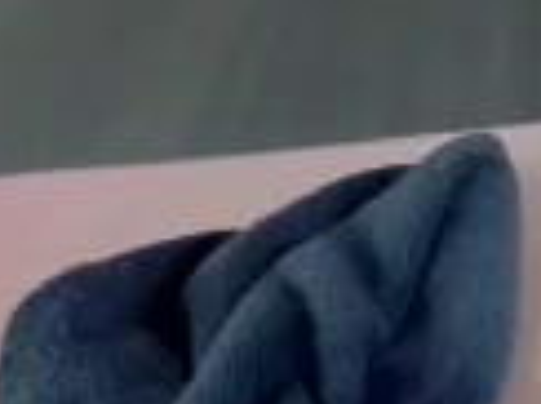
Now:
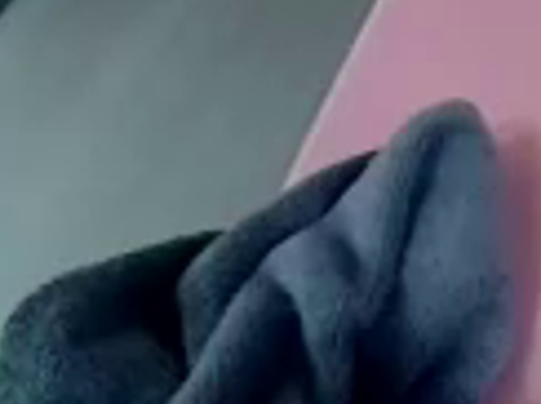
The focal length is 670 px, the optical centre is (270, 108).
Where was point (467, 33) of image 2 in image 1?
out of view
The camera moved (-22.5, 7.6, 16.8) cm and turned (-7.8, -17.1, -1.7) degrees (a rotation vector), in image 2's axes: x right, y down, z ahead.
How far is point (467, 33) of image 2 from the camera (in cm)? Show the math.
Match in image 1: out of view, so can't triangulate
Estimated depth ≈ 18.2 cm
